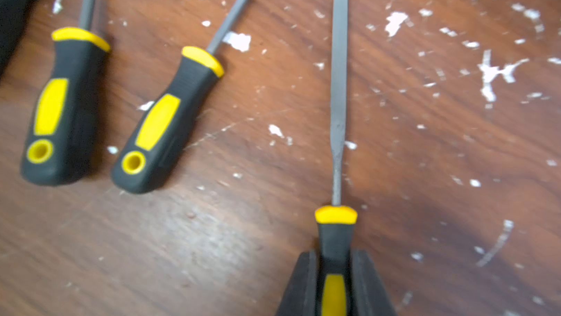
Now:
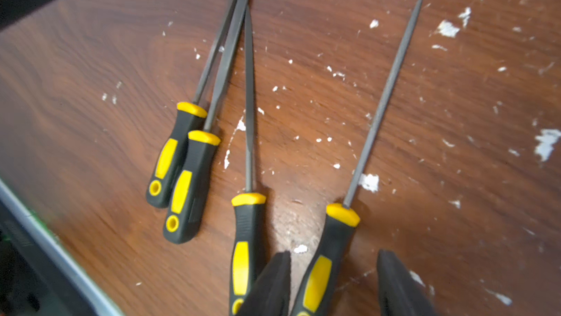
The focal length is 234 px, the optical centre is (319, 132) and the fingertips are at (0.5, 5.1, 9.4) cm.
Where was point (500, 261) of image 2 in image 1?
[351, 114]
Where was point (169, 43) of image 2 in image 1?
out of view
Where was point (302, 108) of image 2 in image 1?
out of view
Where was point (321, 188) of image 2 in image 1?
[185, 43]
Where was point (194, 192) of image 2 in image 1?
out of view
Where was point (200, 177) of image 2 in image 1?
[6, 8]
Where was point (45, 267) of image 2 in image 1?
out of view
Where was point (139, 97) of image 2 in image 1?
out of view
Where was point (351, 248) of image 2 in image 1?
[211, 104]
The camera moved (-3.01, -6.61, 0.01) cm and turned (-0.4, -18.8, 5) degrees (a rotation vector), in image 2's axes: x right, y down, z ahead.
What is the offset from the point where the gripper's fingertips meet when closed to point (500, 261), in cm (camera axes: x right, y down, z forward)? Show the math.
Same point in image 1: (351, 114)
Lens distortion: small
Corrected for the turn = (351, 114) rotated by (0.4, 18.8, -5) degrees = (434, 104)
Shift in y = 104 - 261 = -157 px
Pixels from centre = 104 - 132 = -28 px
Depth = (focal length * move down - pixels from centre * move ahead) / shift = (234 * (-6.61) - (-28) * 0.01) / (-157) = (-1546.74 - (-0.28)) / (-157) = -1546.46 / (-157) = 9.9 cm
Right of the camera: about 7.6 cm
Down from the camera: about 5.1 cm
Offset = (right, down, depth) - fingertips = (7.6, 5.1, 9.9) - (0.5, 5.1, 9.4) = (7.1, 0.0, 0.5) cm
Between the fingers? no
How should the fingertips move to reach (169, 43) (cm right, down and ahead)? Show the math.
Same point in image 1: out of view, so can't triangulate
Depth: about 18.0 cm
Right of the camera: about -11.6 cm
Down from the camera: about -6.4 cm
Offset = (right, down, depth) - fingertips = (-11.6, -6.4, 18.0) - (0.5, 5.1, 9.4) = (-12.1, -11.5, 8.6) cm
Between the fingers? no
